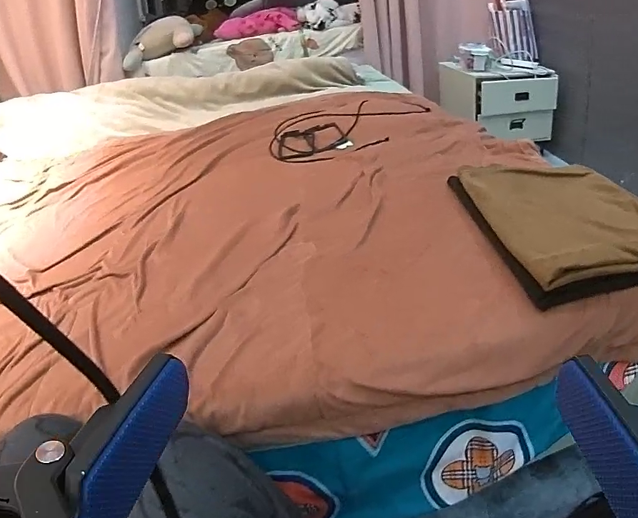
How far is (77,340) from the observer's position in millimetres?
625

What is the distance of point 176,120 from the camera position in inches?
55.15

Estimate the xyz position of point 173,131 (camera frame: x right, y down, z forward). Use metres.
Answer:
(-0.468, -0.395, 1.352)

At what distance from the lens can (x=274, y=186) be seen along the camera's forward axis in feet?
3.195

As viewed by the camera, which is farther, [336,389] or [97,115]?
[97,115]

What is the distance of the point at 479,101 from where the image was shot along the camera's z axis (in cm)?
184.6

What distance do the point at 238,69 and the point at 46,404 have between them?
1798mm

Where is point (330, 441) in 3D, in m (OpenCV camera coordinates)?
(0.010, 0.230, 0.545)

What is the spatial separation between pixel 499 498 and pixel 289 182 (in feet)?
2.568

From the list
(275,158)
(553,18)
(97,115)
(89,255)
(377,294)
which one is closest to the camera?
(377,294)

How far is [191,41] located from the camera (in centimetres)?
189.0

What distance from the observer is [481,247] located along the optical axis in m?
0.680

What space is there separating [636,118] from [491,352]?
1624mm

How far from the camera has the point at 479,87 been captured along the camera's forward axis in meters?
1.805

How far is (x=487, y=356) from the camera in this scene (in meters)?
0.526

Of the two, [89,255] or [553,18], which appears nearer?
[89,255]

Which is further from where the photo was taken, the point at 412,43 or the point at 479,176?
the point at 412,43

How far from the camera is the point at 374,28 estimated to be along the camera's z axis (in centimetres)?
194.6

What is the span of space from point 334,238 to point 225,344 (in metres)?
0.276

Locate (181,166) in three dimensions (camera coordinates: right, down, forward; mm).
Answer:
(-363, -236, 1135)

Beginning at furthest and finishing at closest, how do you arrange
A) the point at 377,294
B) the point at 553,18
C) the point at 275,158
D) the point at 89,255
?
the point at 553,18 → the point at 275,158 → the point at 89,255 → the point at 377,294

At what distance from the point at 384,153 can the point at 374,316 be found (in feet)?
1.864

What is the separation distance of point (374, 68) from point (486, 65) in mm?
580
